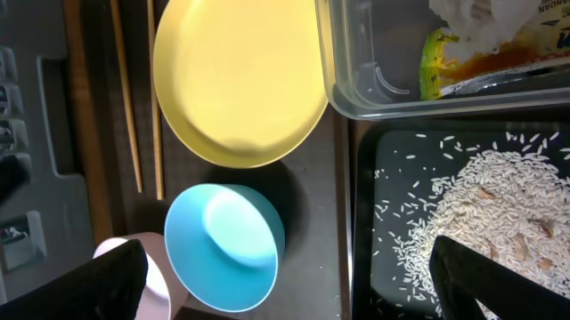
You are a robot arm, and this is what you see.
**Question:** Quick one: the point at (40, 246) or the point at (294, 225), which is farther out from the camera? Answer in a sentence.
**Answer:** My answer is the point at (40, 246).

**Question:** between the point at (517, 33) and the point at (495, 138) which is further from camera
Answer in a sentence.
**Answer:** That would be the point at (495, 138).

**Question:** Compute the depth of the point at (372, 148) in camera coordinates. Answer in a sentence.
**Answer:** I'd say 23.8 cm.

**Question:** How far apart are the point at (40, 246) and the point at (495, 138) in real space, point to point? Tell me briefly.
**Answer:** About 48.7 cm, straight-line.

**Question:** Distance from the point at (372, 148) to the point at (253, 292)? Tell me briefly.
**Answer:** Approximately 17.2 cm.

